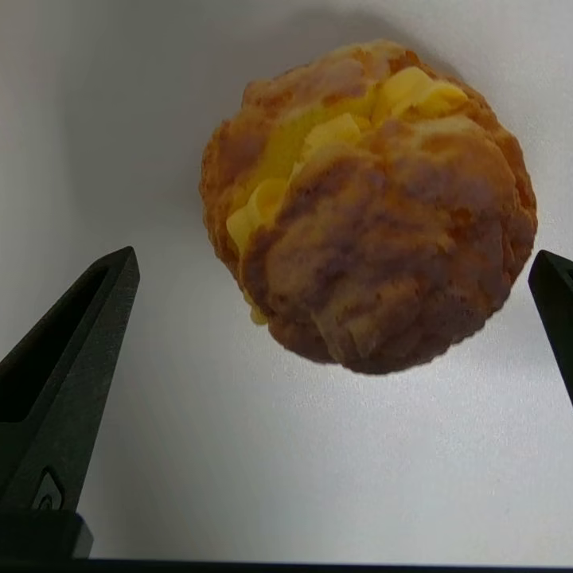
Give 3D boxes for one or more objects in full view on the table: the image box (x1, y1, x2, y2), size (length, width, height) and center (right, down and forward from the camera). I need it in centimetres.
- brown cream puff: [200, 41, 536, 374], [6.3, 6.1, 6.4], [1.5, -2.2, 11.9] cm

